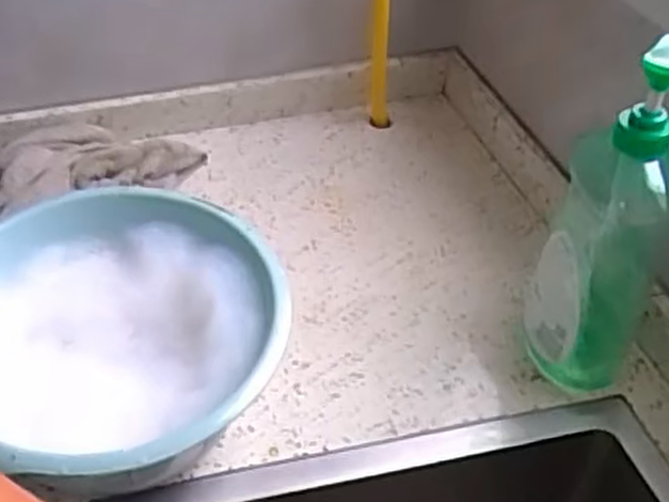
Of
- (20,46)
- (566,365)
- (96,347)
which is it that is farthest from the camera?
(20,46)

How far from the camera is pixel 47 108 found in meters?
0.860

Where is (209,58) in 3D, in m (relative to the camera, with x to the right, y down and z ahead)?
(-0.141, -0.218, 0.906)

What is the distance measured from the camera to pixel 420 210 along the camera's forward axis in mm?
867

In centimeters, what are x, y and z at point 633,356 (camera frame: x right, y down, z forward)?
(24.2, 8.5, 72.8)

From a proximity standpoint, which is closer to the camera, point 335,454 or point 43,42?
point 335,454

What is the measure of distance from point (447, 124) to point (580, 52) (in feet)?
0.556

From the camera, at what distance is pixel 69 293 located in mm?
645

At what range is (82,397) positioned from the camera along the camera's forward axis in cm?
57.0

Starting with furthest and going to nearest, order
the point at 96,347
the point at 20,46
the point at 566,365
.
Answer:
the point at 20,46 > the point at 566,365 > the point at 96,347

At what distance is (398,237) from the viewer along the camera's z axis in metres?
0.828

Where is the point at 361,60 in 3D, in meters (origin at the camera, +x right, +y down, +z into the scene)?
(0.030, -0.225, 0.969)

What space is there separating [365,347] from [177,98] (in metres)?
0.365

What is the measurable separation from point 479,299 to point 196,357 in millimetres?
290

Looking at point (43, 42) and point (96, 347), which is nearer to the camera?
point (96, 347)

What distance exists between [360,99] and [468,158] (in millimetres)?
145

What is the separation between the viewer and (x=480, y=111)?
0.956 metres

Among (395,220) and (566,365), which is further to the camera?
(395,220)

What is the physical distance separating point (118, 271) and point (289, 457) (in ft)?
0.658

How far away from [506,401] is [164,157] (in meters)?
0.414

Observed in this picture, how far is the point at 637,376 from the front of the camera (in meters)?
0.717

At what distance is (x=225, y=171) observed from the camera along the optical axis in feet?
2.910

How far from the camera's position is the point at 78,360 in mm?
606
